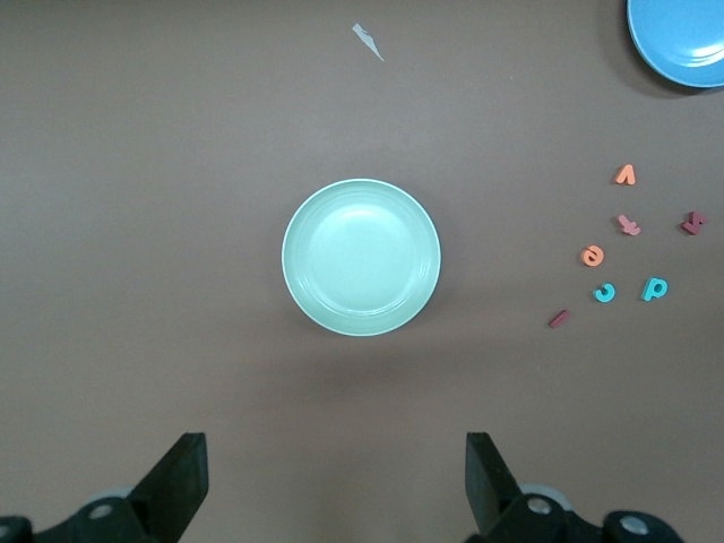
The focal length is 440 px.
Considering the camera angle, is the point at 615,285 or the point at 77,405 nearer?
the point at 615,285

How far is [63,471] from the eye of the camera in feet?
2.048

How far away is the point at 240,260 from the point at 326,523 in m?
0.397

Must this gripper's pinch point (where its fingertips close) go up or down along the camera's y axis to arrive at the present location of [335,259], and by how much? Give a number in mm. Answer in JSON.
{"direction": "up", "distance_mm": 84}

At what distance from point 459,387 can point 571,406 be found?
15.7 centimetres

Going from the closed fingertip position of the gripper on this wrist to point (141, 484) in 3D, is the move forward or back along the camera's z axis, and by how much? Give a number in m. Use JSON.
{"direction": "back", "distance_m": 0.048}

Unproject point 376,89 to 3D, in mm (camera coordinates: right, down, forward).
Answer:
(13, -231, 540)

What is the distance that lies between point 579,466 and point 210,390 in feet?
1.724

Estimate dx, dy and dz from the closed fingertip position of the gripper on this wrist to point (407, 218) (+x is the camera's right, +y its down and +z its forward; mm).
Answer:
(63, -134, 387)

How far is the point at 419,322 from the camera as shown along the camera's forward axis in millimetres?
583

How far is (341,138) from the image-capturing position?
0.550 m

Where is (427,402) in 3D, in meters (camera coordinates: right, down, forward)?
(0.084, 0.172, 0.600)

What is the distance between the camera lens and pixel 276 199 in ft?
1.845

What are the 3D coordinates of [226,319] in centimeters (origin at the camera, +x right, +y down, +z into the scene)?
(-18.6, 5.8, 58.7)

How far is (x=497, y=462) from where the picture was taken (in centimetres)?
12.6

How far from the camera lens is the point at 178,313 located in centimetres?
58.7

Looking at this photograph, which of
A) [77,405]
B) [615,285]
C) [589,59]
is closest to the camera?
[589,59]

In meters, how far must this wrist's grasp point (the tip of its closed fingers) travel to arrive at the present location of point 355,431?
0.469

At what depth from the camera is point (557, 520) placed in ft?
0.323

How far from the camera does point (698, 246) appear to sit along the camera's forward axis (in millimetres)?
562

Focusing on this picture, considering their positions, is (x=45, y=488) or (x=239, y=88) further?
(x=45, y=488)

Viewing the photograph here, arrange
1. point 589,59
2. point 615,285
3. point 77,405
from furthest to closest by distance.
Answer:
point 77,405, point 615,285, point 589,59

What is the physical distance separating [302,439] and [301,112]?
0.437 m

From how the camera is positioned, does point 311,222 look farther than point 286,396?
No

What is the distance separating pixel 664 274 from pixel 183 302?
2.085 feet

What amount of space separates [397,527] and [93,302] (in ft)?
1.737

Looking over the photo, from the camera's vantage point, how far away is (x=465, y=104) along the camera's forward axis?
0.541 meters
